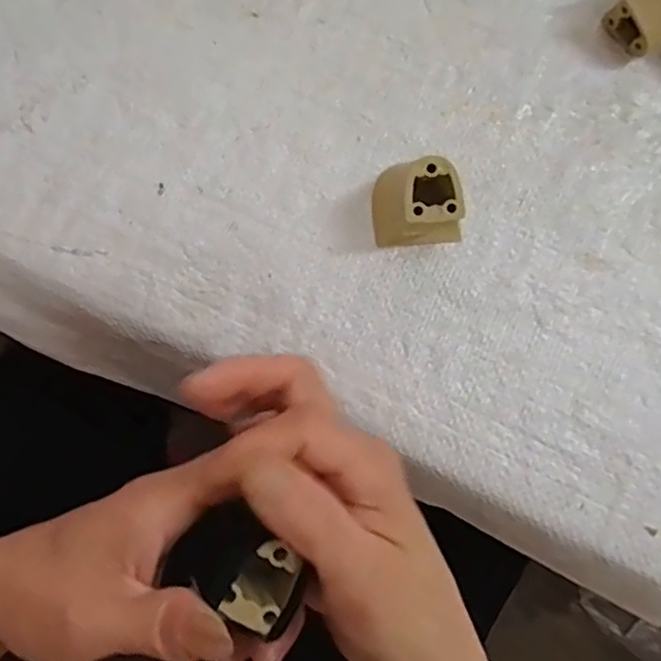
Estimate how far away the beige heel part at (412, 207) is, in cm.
30.4
